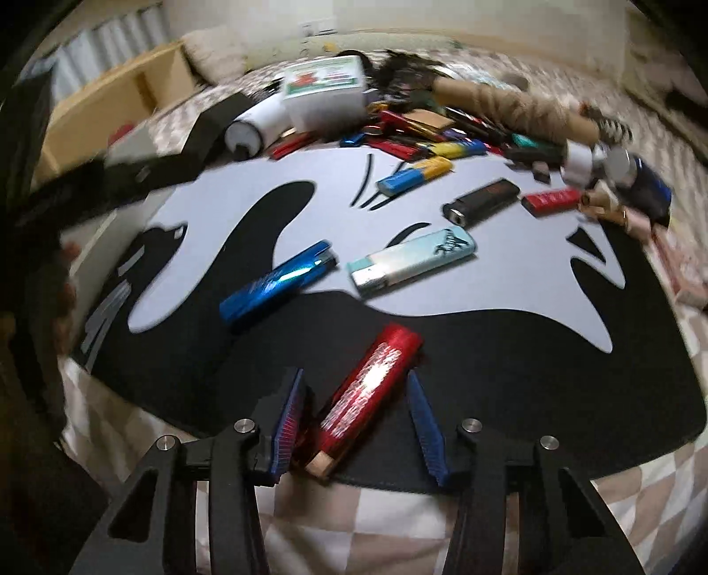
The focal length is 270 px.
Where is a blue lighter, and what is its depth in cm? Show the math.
Position in the image: (277, 281)
Endpoints: (221, 318), (332, 252)
Size in pixels = √((332 - 221)² + (318 - 252)²) = 129 px
Actual size ≈ 7.9 cm
Depth = focal length × actual size / size in pixels = 270 × 7.9 / 129 = 16.5 cm
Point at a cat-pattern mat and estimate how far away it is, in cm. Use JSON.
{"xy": [553, 354], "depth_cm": 12.0}
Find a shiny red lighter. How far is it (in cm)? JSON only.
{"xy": [372, 389], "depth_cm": 11.1}
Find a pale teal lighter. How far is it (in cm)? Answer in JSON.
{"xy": [412, 261], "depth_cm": 15.4}
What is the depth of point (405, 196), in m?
0.206
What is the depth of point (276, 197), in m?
0.230
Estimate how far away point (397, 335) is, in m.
0.124
